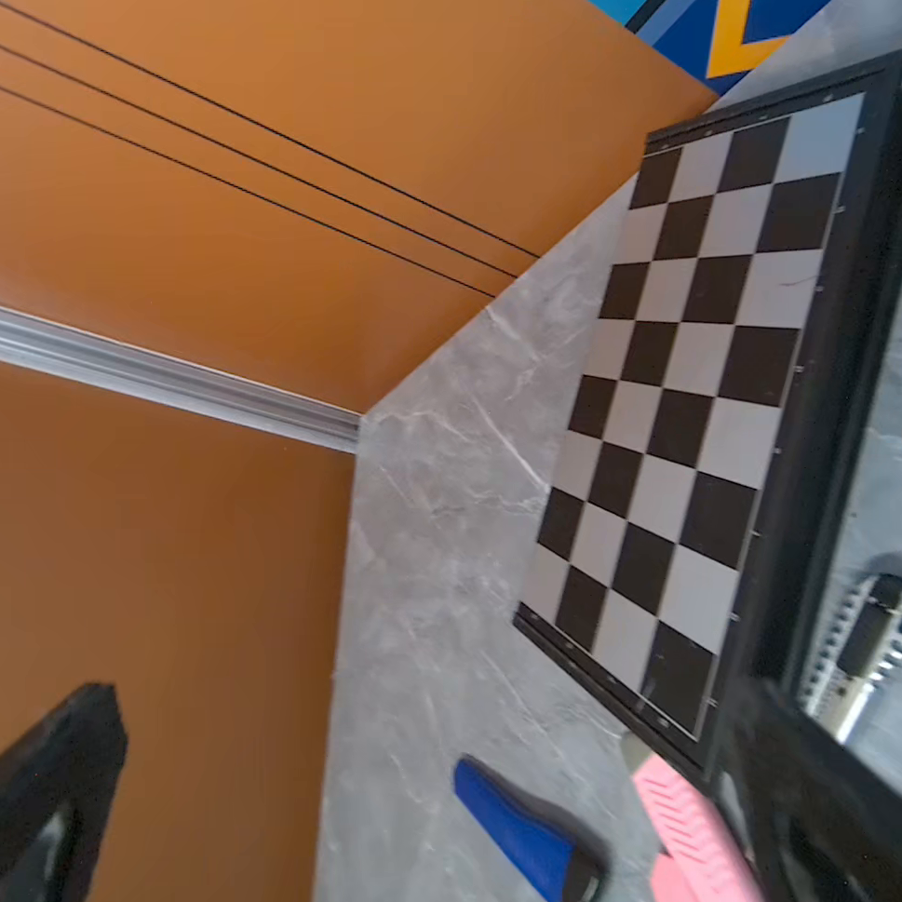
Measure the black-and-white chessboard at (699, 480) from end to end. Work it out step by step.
Physical span ~ 31.8 cm
Edges: (633, 725), (809, 83)
Span in the image = sqrt((809 - 633)**2 + (725 - 83)**2) = 666 px
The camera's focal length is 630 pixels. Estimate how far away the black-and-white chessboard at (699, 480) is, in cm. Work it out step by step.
Distance = focal length * physical span / span in the image = 630 * 31.8 / 666 = 30.1 cm
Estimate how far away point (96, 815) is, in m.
0.087
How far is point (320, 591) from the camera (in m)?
0.804
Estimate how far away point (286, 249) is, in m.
0.614
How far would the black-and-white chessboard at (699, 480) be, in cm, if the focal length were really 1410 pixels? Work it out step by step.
Distance = focal length * physical span / span in the image = 1410 * 31.8 / 666 = 67.3 cm
